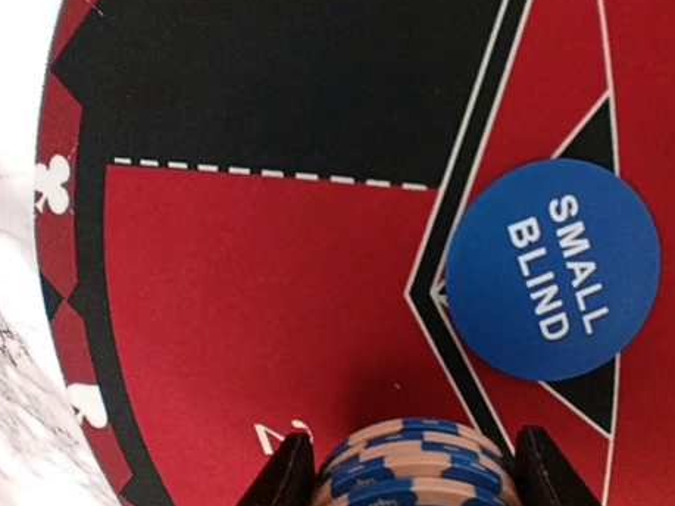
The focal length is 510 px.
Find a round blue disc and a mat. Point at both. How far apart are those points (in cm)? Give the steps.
Round blue disc: at (555, 269), depth ≈ 10.4 cm
Mat: at (244, 72), depth ≈ 10.5 cm
Offset across the image ≈ 7.9 cm
Depth offset = 10.5 - 10.4 = 0.1 cm
Total distance = √(offset across the image² + depth offset²) = √(7.9² + 0.1²) = 7.9 cm
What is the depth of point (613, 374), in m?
0.109
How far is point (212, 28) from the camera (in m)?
0.105
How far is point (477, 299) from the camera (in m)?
0.105
